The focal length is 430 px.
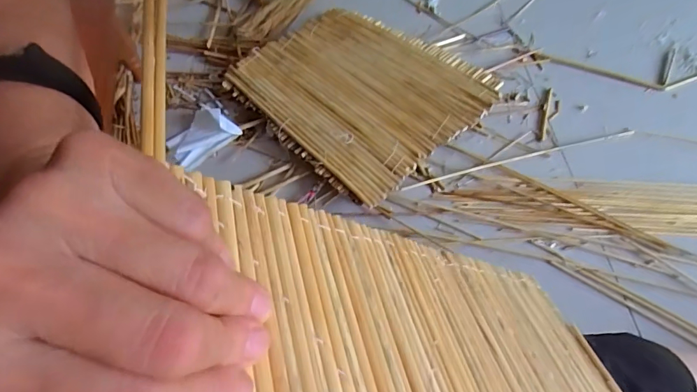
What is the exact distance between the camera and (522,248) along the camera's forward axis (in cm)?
78.4

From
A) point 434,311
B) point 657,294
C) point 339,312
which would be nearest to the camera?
point 339,312

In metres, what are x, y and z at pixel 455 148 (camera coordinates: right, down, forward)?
(0.225, -0.101, 0.908)

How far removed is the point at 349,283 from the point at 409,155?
2.077 ft

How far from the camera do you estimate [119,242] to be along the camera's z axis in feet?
0.399

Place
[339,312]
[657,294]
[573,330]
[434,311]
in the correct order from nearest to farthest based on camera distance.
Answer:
[339,312] → [434,311] → [573,330] → [657,294]

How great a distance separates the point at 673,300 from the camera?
71.9cm

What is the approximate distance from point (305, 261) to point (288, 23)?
103.3 cm

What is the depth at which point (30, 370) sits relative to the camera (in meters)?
0.104

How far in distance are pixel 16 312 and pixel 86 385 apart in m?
0.025

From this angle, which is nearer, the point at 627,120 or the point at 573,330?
the point at 573,330

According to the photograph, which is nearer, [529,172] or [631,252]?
[631,252]

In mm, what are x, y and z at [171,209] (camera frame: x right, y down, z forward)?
(-56, 4, 134)

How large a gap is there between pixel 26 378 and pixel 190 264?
0.150 feet

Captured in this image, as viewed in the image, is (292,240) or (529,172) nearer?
(292,240)

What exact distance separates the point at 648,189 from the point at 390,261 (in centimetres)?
75.6

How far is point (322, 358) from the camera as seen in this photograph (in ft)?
0.626

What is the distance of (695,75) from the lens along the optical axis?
3.145 ft

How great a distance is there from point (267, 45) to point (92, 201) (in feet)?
3.278

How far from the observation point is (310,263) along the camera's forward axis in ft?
0.722

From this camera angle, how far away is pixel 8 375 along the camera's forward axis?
0.338 ft

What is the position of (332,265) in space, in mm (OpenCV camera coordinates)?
(-9, 37, 234)

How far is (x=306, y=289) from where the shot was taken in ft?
0.681
